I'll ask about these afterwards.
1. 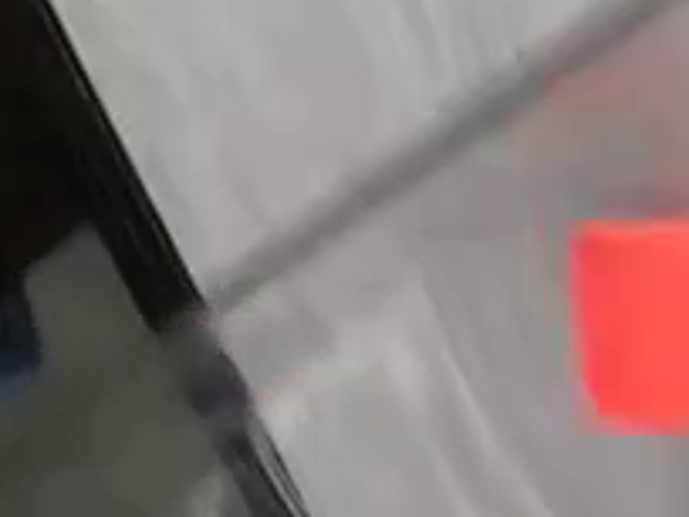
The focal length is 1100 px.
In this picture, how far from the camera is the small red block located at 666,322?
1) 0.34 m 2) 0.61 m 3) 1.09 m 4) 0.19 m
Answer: 4
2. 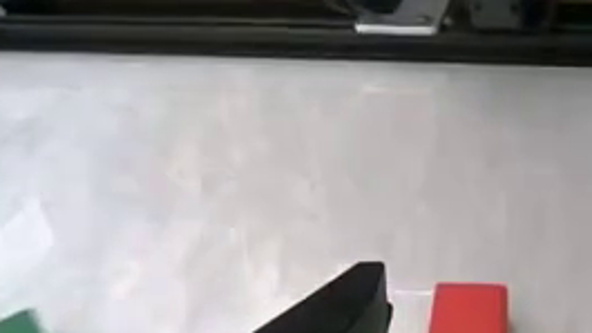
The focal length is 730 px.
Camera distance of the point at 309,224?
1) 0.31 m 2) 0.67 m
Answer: 1
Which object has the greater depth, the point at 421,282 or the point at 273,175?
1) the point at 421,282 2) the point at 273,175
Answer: 2
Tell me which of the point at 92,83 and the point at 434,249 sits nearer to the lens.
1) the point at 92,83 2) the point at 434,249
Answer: 2
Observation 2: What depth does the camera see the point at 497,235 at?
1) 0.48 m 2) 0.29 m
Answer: 2
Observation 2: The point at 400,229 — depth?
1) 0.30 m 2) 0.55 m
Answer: 1
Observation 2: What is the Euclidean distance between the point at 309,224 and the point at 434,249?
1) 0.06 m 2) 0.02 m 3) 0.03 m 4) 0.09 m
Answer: 1
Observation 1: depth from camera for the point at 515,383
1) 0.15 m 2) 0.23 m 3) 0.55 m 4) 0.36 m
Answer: 2
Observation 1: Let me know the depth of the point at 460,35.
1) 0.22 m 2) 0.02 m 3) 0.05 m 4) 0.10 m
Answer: 1
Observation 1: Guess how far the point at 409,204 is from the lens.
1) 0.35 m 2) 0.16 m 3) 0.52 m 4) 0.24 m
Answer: 4
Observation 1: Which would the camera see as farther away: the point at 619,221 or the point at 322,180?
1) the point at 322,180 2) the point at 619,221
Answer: 1
